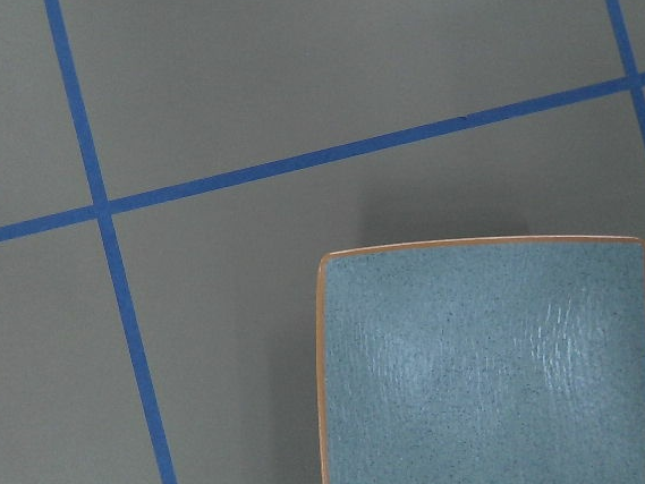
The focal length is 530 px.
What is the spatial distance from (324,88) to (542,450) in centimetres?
28.3

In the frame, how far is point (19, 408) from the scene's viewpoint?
0.371m

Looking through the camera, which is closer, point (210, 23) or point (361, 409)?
point (361, 409)

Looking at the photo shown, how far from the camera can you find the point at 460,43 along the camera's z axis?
39.0 centimetres

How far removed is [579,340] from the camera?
330mm

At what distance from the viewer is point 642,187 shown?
15.43 inches

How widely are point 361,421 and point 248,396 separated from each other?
0.095m

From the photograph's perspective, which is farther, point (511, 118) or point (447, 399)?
point (511, 118)

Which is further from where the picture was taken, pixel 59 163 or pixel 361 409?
pixel 59 163

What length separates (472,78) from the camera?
0.390 m

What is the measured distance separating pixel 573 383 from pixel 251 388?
8.43 inches

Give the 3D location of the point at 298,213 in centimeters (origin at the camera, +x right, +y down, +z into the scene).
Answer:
(-1.7, -2.1, 38.2)

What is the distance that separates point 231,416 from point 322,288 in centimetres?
13.0

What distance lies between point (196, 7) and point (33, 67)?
0.407 ft

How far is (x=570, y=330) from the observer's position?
331 mm

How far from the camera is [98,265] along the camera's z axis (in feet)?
1.232

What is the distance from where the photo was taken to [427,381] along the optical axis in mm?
323

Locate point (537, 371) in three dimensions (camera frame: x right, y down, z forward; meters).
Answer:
(0.134, 0.080, 0.326)

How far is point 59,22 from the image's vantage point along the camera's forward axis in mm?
380

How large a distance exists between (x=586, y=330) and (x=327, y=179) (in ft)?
0.656

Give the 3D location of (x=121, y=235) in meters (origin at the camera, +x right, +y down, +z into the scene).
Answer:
(-0.143, -0.005, 0.377)
